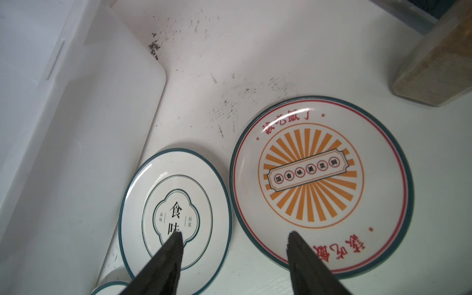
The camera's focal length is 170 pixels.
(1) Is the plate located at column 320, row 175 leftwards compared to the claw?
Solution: No
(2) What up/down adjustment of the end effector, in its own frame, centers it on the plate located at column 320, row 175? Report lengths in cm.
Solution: down 2.7
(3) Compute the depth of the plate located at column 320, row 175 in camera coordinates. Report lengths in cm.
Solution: 19.0
